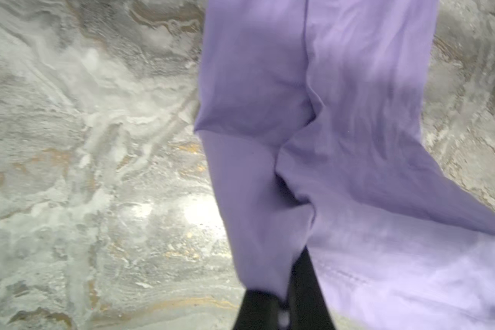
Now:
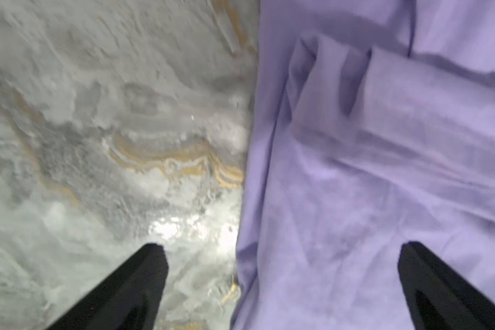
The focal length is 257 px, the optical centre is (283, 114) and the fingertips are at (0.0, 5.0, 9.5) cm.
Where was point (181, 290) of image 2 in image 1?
[183, 118]
